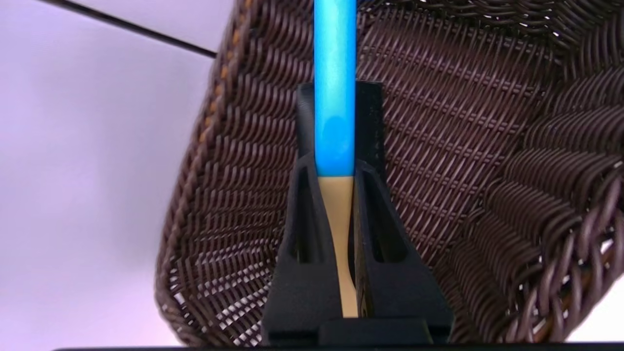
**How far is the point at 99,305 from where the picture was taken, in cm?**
It's roughly 22.8 cm from the lens.

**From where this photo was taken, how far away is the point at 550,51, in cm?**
The camera is 17.7 cm from the point at 550,51.

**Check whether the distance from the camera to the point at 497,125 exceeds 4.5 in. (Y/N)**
Y

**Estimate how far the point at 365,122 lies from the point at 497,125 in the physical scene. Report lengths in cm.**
Just about 8.4 cm.

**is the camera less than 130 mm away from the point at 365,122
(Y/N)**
N

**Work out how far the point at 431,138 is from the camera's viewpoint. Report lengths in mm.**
Maybe 213 mm.

